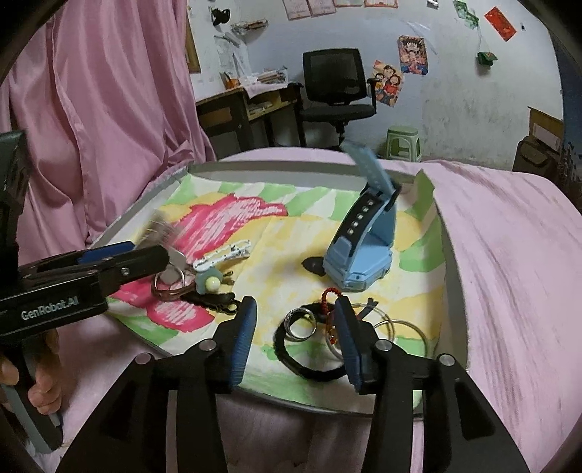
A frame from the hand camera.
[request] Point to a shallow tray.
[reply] (x=451, y=271)
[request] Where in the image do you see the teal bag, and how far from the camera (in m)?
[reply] I can't find the teal bag in this picture.
